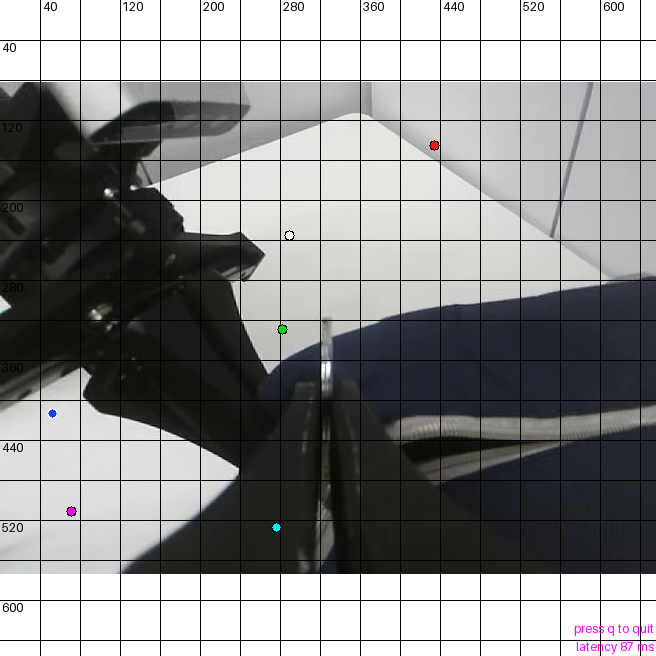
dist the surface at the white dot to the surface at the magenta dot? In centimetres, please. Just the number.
38.0
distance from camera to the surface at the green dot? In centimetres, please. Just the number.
52.4
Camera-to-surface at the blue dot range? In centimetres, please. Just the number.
47.7
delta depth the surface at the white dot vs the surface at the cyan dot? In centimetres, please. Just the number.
57.5
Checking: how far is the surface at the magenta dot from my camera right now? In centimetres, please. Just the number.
40.6
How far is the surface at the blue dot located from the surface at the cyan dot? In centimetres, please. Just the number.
48.9
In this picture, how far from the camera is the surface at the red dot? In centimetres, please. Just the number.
73.5
